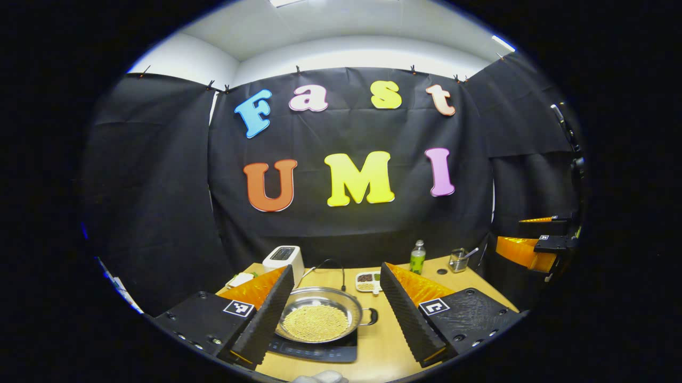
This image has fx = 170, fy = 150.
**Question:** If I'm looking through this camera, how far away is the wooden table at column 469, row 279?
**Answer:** The wooden table at column 469, row 279 sits about 466 mm away.

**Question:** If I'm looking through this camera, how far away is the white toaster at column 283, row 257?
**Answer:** The white toaster at column 283, row 257 sits about 609 mm away.

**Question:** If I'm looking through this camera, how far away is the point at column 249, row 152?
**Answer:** The point at column 249, row 152 sits about 808 mm away.

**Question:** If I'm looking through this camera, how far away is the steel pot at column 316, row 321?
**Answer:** The steel pot at column 316, row 321 sits about 357 mm away.

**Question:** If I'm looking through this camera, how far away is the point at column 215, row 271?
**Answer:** The point at column 215, row 271 sits about 684 mm away.

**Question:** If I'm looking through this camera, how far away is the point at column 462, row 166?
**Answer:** The point at column 462, row 166 sits about 792 mm away.

